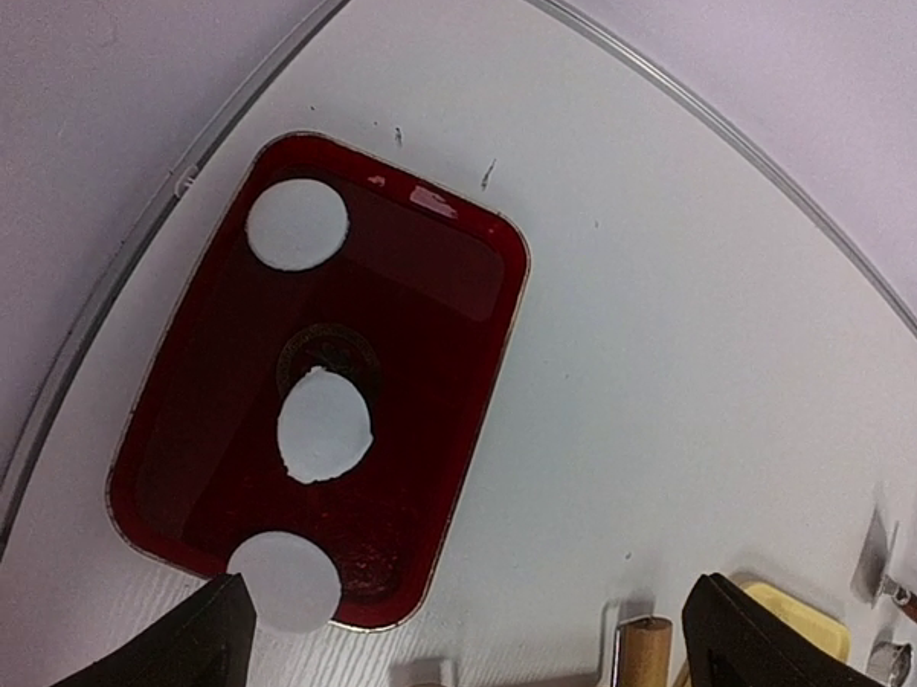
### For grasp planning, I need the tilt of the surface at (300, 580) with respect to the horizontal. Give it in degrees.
29

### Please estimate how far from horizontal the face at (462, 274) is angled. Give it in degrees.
1

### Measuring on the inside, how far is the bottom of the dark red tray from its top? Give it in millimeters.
14

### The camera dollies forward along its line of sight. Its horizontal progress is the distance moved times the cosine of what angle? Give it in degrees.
69

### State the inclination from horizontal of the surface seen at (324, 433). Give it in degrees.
1

